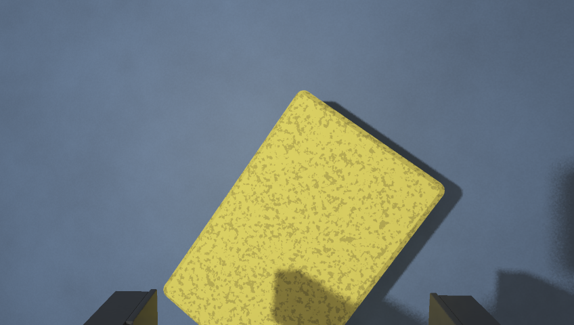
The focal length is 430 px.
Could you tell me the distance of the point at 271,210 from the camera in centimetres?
17.1

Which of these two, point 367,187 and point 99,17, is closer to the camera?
point 367,187

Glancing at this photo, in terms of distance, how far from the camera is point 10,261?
0.233m

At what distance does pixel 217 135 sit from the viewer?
0.207 m

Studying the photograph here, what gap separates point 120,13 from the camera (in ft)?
0.723

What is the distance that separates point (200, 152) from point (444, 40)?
121 mm

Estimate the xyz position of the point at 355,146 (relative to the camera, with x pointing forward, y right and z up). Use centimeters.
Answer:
(16.4, 2.6, 0.6)

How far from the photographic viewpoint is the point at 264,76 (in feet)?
0.664

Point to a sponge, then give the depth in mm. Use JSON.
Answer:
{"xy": [304, 225], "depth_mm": 168}

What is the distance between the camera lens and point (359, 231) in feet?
0.534

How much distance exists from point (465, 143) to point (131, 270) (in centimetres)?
16.8

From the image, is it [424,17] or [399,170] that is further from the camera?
[424,17]

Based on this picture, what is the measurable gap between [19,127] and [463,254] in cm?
23.1

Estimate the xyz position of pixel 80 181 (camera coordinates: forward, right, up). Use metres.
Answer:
(0.224, -0.107, -0.010)

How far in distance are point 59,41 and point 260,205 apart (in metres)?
0.147

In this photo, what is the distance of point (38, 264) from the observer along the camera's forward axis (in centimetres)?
22.8

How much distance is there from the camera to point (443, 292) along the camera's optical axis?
0.182 metres

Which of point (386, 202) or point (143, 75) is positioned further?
point (143, 75)
